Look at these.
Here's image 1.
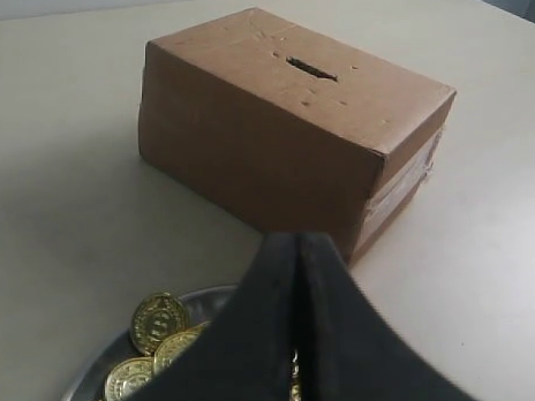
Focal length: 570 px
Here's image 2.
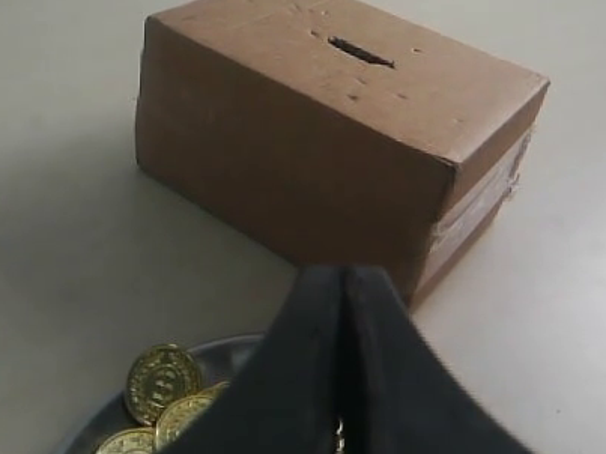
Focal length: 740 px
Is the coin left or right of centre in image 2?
left

